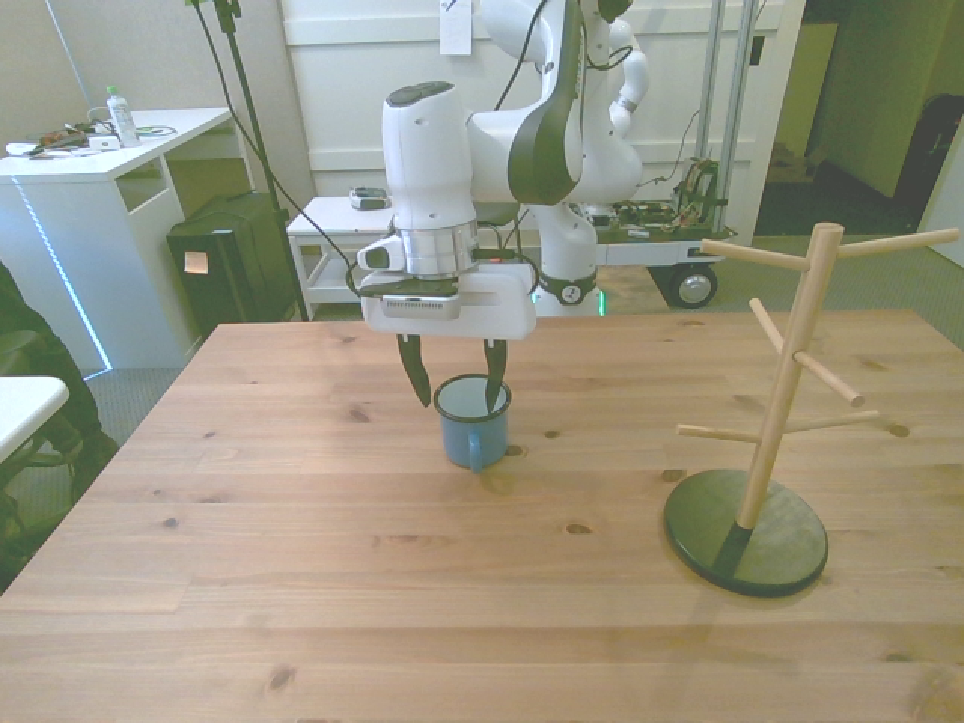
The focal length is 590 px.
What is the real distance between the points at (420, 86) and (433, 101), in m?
0.037
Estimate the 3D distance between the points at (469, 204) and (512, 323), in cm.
13.0
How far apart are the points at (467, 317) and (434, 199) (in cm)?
13.0
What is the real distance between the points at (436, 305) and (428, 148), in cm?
16.7
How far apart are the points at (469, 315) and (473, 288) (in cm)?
3.1
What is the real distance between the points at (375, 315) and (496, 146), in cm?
22.9
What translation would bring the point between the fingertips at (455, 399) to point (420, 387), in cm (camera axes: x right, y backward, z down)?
-4.2, 0.2, -1.5
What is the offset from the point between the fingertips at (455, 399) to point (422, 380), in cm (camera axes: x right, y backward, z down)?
-4.0, 0.0, -2.4
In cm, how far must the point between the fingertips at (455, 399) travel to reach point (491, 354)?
9.0
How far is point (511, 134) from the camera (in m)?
0.596
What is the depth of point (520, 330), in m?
0.624
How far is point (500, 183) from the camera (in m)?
0.618
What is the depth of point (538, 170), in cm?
58.9
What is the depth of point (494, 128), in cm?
60.7
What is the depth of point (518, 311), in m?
0.615
